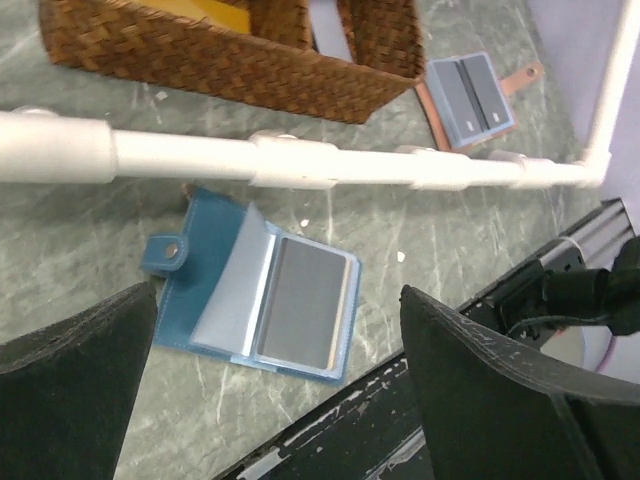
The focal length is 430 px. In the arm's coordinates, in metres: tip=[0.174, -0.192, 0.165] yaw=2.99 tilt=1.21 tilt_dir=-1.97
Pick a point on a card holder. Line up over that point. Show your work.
Card holder: pixel (259, 299)
Where the gripper would land: (156, 318)
Offset right in the picture ≈ 0.067 m
Offset up in the picture ≈ 0.015 m
Picture right, in the arm's axes = (cos(yaw), sin(yaw)) = (cos(2.99), sin(2.99)) = (-0.989, 0.151)
Picture up, in the arm's axes = (-sin(yaw), cos(yaw)) = (-0.151, -0.989)
Move = offset right × picture right + offset up × picture up = 0.067 × (-0.989, 0.151) + 0.015 × (-0.151, -0.989) = (-0.069, -0.005) m
Goal = tip + move = (0.174, -0.192) + (-0.069, -0.005) = (0.105, -0.197) m
Length of the move = √((-0.069)² + (-0.005)²) = 0.069 m
Already lined up (within 0.02 m)? 0.069 ≥ 0.02, so no
